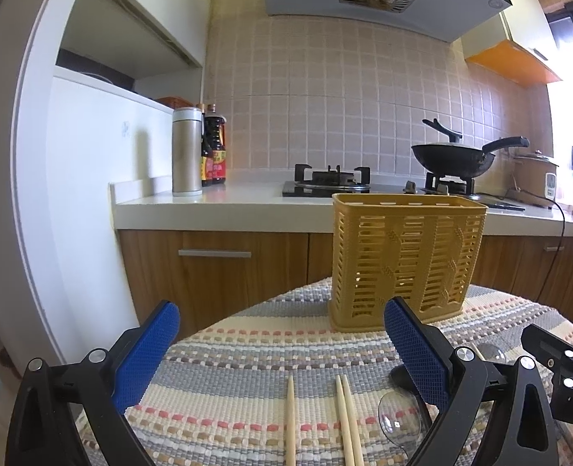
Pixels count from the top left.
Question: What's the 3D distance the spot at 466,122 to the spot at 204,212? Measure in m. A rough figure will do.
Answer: 1.20 m

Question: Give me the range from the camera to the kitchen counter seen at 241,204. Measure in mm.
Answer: 429 mm

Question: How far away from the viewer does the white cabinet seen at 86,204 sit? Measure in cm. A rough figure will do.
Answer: 36 cm

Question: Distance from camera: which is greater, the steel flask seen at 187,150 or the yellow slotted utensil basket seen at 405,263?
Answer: The steel flask

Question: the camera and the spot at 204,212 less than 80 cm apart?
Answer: Yes

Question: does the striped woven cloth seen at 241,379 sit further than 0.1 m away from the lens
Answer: Yes

